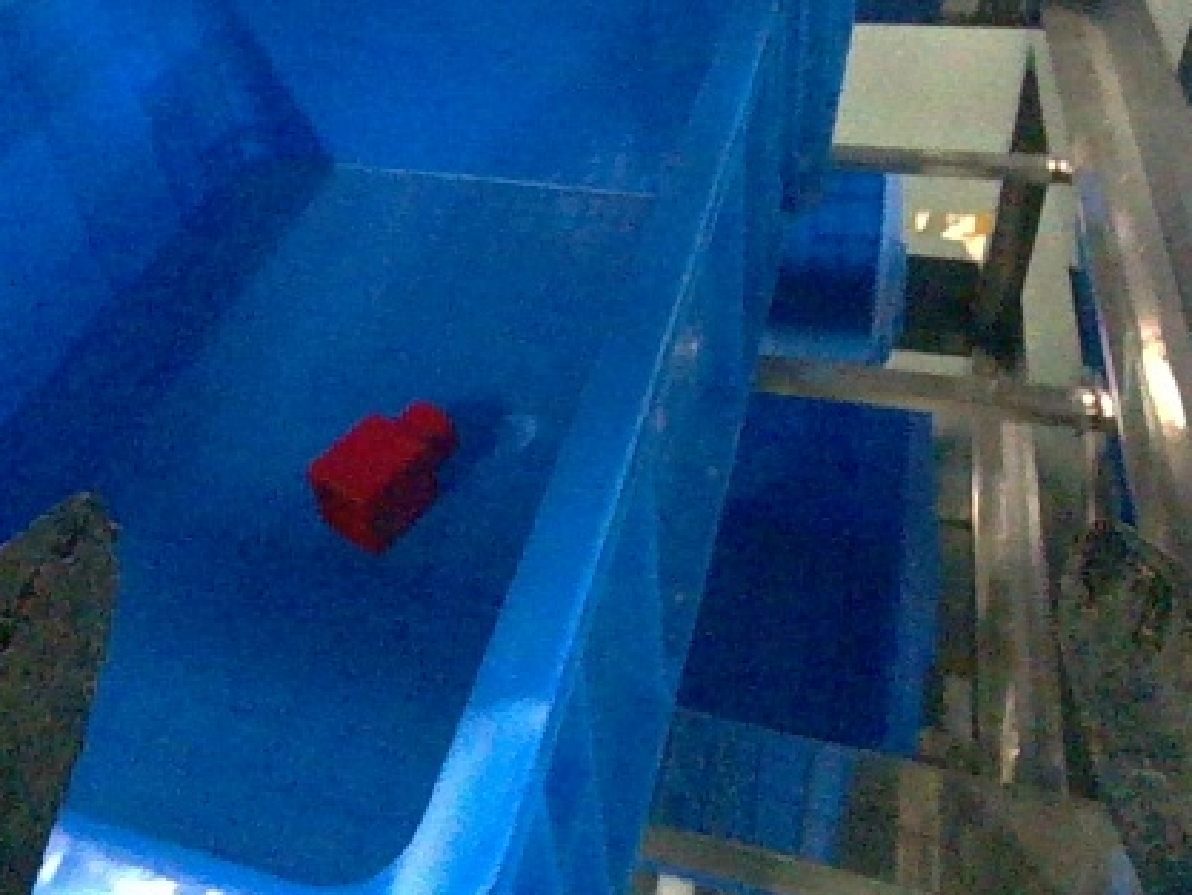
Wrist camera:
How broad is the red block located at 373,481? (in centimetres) Around 4.2 cm, I'd say.
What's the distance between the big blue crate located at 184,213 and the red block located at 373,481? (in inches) Somewhere around 9.8 in.
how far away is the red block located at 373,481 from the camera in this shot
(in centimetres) The red block located at 373,481 sits about 42.8 cm away.
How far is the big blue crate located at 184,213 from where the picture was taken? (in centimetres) Depth: 61.6 cm.
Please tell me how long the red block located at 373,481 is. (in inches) It's 2.4 in long.
